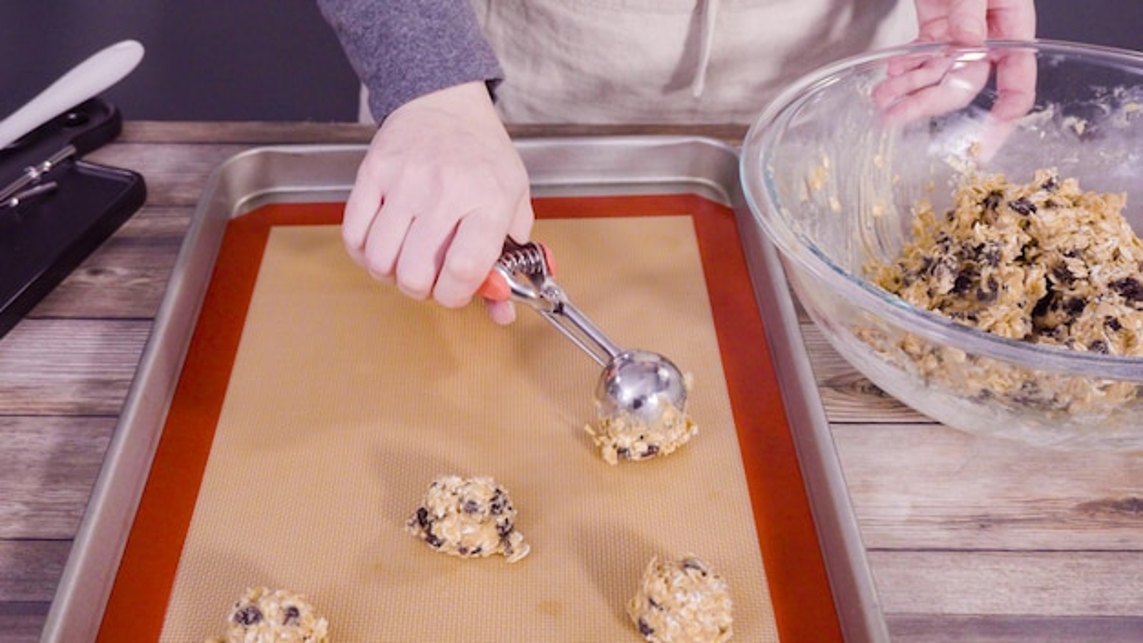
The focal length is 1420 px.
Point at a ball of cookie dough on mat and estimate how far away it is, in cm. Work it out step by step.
Pixel: (468, 519)
Edges: (420, 505), (523, 536)
Size in pixels = sqrt((523 - 420)^2 + (536 - 505)^2) = 108 px
Actual size ≈ 5.1 cm
Distance from the camera = focal length * actual size / size in pixels = 1420 * 5.1 / 108 = 67.1 cm
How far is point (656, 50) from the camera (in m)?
0.931
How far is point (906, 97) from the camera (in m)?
0.788
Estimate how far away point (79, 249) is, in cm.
81.3
